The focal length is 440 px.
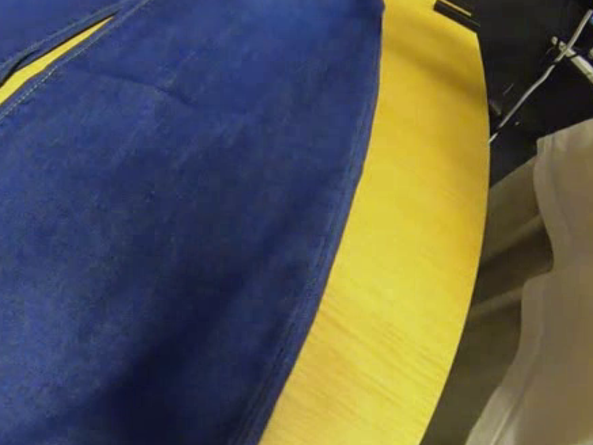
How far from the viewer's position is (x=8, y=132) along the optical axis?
165 millimetres

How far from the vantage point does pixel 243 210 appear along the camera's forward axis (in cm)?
18.1

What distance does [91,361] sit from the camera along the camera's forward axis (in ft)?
0.41

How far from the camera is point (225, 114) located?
21.0 cm

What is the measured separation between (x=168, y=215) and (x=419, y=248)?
0.12m

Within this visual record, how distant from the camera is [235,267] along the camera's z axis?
0.17 meters

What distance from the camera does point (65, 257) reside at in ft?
0.47

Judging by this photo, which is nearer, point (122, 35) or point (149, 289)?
point (149, 289)

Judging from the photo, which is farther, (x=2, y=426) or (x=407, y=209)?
(x=407, y=209)

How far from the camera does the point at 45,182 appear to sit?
15.6cm

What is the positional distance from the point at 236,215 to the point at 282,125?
6.9cm

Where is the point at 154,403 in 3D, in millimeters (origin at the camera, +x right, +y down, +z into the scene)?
(-44, 67, 124)

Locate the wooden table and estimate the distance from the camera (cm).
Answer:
[418, 229], 21.7 cm

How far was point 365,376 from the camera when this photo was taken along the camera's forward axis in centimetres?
16.4

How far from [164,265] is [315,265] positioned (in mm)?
61

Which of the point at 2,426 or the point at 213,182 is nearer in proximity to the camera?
the point at 2,426

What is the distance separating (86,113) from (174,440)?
16.6cm

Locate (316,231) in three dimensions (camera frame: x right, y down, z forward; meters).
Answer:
(0.009, 0.004, 0.186)
